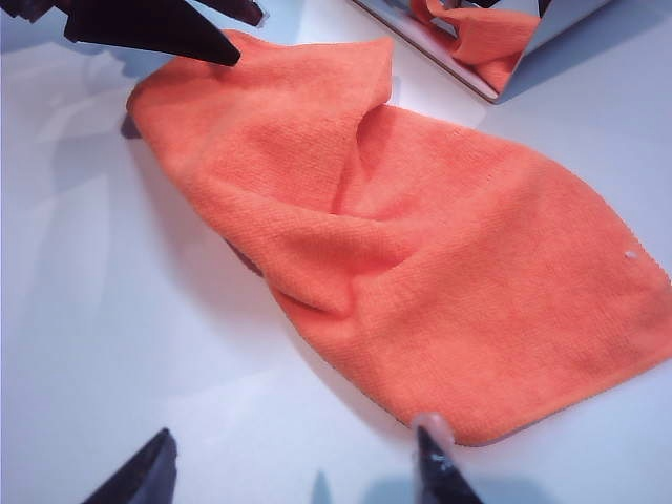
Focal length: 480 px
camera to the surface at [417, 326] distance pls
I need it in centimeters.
The range from the camera to the surface at [417, 326] is 21.1 centimeters.
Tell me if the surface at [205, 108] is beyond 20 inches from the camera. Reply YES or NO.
NO
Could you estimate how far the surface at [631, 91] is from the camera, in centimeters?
The depth of the surface at [631, 91] is 29.0 centimeters.
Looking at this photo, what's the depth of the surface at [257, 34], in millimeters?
From where the picture was taken, the surface at [257, 34] is about 319 millimeters away.
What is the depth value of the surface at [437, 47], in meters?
From the viewpoint of this photo, the surface at [437, 47] is 0.306 meters away.
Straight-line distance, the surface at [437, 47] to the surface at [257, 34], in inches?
The estimated distance from the surface at [257, 34] to the surface at [437, 47] is 4.7 inches.
